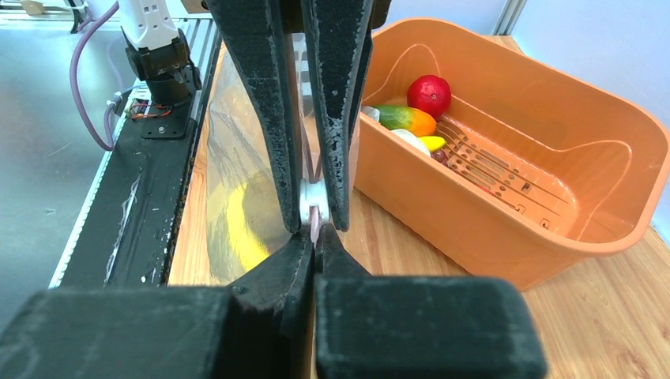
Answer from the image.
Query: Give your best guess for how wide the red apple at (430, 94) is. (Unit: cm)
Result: Best guess: 7.0 cm.
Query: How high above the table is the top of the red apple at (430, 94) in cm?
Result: It reaches 9.8 cm.
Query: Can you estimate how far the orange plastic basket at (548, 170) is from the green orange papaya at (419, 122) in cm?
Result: I get 22.4 cm.
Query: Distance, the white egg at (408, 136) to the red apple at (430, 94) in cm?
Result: Around 12.4 cm.
